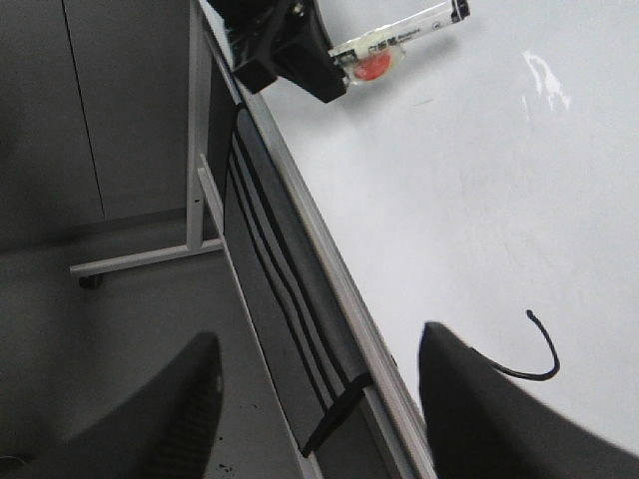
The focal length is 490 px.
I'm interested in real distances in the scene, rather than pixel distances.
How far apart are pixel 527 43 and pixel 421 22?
0.239 ft

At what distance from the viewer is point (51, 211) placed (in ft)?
3.684

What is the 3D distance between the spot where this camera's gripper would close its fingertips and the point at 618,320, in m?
0.213

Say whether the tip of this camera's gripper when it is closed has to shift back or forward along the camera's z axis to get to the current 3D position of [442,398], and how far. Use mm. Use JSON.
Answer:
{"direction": "back", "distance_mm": 21}

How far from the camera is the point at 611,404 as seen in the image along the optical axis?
0.258 metres

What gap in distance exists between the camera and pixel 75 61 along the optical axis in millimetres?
821

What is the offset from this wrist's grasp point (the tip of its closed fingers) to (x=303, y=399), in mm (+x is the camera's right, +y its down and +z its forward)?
(-26, 175, 478)

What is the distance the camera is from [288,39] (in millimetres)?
319

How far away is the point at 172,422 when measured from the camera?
76mm

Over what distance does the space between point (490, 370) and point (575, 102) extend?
258 mm

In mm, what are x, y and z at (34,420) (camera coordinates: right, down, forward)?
(-589, 390, 1003)

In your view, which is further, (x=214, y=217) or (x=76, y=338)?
(x=76, y=338)

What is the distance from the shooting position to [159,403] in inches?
3.12

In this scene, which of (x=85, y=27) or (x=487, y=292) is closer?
(x=487, y=292)

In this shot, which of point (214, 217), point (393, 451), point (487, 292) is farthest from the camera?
point (214, 217)

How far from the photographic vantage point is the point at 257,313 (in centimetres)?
73.1

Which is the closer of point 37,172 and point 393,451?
point 393,451

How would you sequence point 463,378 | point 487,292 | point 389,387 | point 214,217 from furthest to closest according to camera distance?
point 214,217 → point 389,387 → point 487,292 → point 463,378

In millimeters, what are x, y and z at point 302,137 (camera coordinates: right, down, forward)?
(-20, -84, 445)

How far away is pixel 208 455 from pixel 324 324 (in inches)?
15.83

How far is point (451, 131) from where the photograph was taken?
0.346 m

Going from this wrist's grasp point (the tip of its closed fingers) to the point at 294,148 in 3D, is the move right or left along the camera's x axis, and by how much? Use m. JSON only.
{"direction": "left", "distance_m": 0.028}

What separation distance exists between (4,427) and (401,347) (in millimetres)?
991

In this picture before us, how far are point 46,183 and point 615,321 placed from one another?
3.559ft

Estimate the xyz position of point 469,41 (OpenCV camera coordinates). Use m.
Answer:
(0.103, -0.132, 0.347)

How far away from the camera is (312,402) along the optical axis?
56.6cm

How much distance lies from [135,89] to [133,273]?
20.86 inches
